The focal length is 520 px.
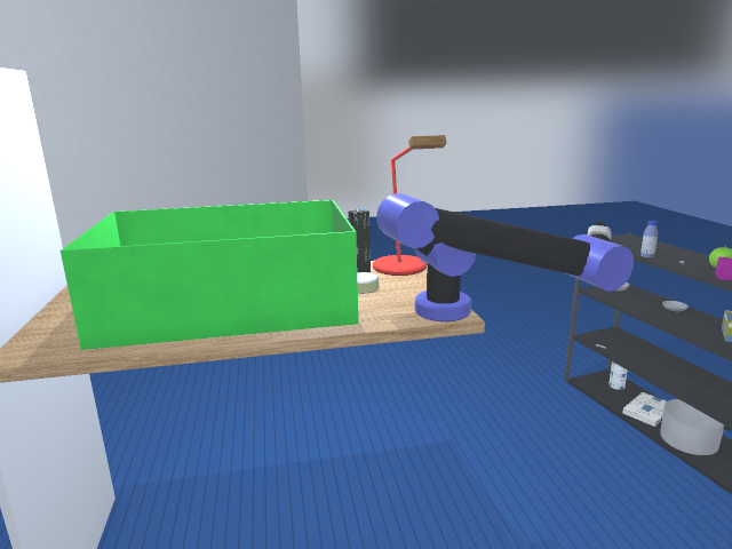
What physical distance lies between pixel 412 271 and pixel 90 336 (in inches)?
33.48

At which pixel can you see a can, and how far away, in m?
(367, 283), 1.397 m

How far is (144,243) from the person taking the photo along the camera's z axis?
1.458 m

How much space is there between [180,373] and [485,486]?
62.30 inches

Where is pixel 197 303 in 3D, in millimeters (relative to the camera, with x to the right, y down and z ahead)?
(-364, 63, 1134)

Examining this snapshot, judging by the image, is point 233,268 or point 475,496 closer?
point 233,268

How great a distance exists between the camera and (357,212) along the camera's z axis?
1435mm

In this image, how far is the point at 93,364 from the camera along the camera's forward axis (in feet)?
3.525

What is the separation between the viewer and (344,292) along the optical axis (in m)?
1.189

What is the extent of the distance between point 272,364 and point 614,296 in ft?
5.392

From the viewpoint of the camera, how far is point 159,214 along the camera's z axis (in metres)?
1.442

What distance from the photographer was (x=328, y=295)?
118.4 cm

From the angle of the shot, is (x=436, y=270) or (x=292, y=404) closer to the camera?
(x=436, y=270)

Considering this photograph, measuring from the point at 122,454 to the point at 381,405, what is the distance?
41.38 inches

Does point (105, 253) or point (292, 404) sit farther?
point (292, 404)

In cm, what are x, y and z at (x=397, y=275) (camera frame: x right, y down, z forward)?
(9.2, 0.2, 154.3)

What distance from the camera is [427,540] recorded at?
1599mm

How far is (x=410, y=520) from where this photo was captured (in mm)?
1674
